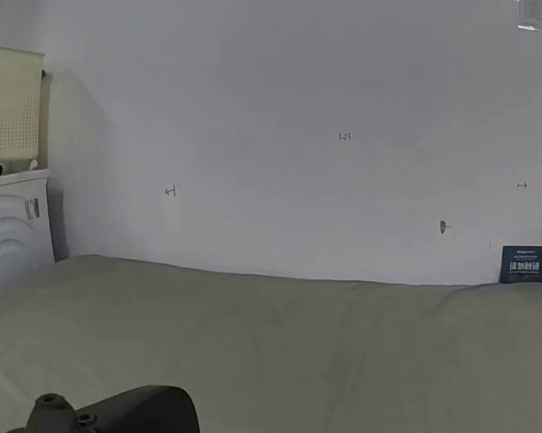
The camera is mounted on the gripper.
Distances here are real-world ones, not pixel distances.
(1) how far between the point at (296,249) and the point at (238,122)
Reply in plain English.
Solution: Measured point to point, the point at (296,249) and the point at (238,122) are 18.7 inches apart.
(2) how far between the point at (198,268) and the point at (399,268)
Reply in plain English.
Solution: Measured point to point, the point at (198,268) and the point at (399,268) are 28.9 inches apart.
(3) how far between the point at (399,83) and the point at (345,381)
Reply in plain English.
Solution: Measured point to point, the point at (399,83) and the point at (345,381) are 35.4 inches apart.
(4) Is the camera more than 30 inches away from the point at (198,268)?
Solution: yes
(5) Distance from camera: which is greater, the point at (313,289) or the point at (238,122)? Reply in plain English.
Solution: Depth comparison of the point at (313,289) and the point at (238,122): the farther is the point at (238,122).
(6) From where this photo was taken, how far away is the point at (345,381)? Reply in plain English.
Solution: Judging by eye, the point at (345,381) is 23.2 inches from the camera.
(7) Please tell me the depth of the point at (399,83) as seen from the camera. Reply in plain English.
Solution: The point at (399,83) sits 40.9 inches from the camera.
